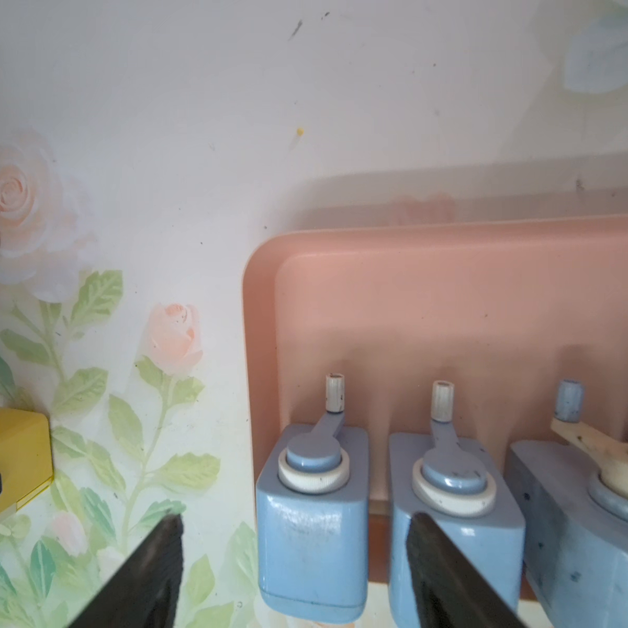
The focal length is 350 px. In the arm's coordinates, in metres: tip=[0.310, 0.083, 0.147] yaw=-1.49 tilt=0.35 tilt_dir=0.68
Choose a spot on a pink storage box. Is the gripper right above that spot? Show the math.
Pink storage box: pixel (509, 304)
Where the gripper would land: (337, 382)
Offset right in the picture ~ 0.094 m
Offset up in the picture ~ 0.045 m
Picture right, in the arm's axes = (cos(yaw), sin(yaw)) = (cos(-1.49), sin(-1.49)) = (0.081, -0.997)
Picture up, in the arm's axes = (-sin(yaw), cos(yaw)) = (0.997, 0.081)
Move = offset right * picture right + offset up * picture up = 0.094 * (0.081, -0.997) + 0.045 * (0.997, 0.081) = (0.052, -0.090) m
New position = tip + move = (0.310, 0.083) + (0.052, -0.090) = (0.362, -0.007) m
Distance to move = sqrt(0.052**2 + (-0.090)**2) = 0.104 m
Lined up (within 0.02 m)? 0.104 >= 0.02, so no
